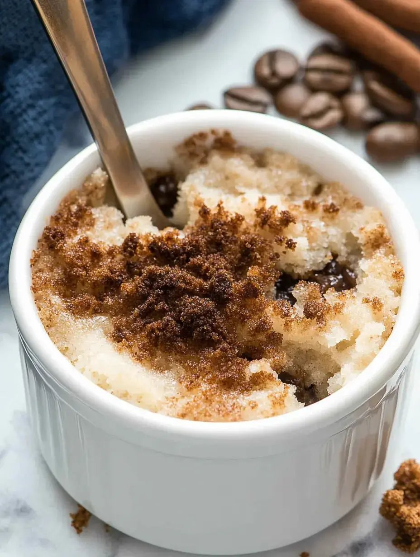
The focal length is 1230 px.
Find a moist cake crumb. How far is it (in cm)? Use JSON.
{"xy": [221, 286], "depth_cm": 26.0}
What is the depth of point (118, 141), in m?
0.28
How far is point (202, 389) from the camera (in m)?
0.25
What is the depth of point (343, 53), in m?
0.39
